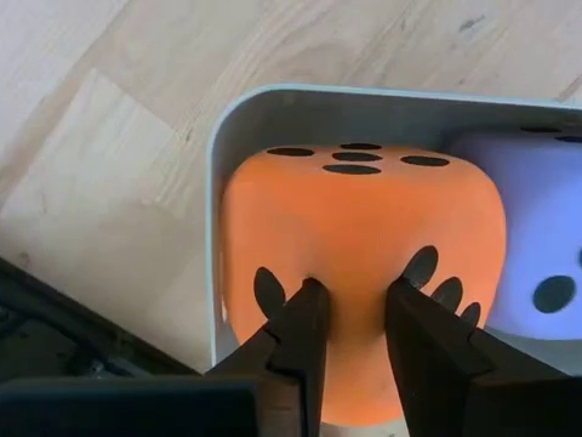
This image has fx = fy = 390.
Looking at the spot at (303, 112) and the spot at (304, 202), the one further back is the spot at (303, 112).
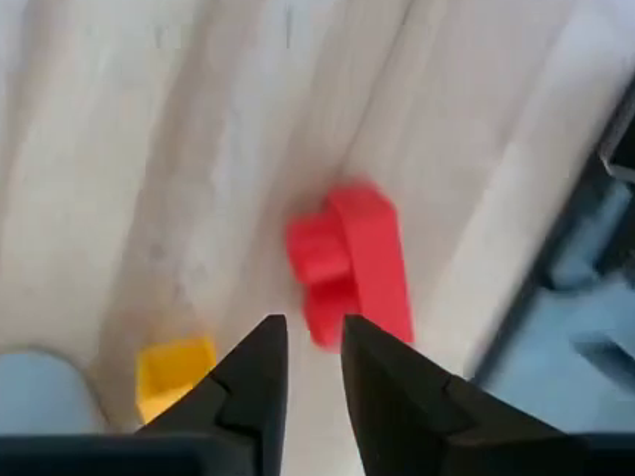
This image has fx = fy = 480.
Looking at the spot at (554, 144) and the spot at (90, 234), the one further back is the spot at (554, 144).
